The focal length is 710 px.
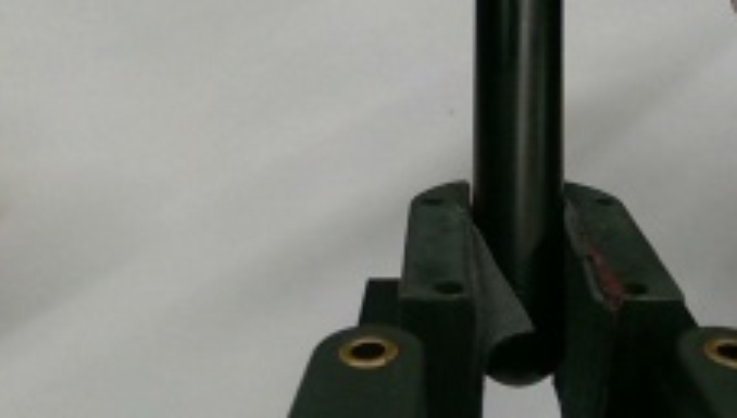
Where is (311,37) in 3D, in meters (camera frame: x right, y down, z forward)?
(-0.026, -0.080, 0.336)

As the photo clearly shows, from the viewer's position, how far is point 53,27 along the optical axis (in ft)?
1.12

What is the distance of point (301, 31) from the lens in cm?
34.2

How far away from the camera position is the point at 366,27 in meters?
0.34

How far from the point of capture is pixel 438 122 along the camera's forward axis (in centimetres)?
27.5

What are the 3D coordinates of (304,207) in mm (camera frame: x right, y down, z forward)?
(-20, -1, 233)

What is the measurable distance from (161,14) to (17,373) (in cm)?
22.2

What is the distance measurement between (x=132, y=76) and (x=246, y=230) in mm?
118

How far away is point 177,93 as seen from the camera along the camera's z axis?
293 millimetres

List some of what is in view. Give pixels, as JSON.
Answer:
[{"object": "handle", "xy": [516, 125]}]

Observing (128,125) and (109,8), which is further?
(109,8)

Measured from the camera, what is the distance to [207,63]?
1.032 feet

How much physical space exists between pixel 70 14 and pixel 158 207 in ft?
0.56

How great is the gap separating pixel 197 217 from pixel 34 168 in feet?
0.21

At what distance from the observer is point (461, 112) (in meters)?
0.28

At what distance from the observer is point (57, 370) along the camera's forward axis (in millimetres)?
181

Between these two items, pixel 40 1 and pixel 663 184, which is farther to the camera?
pixel 40 1
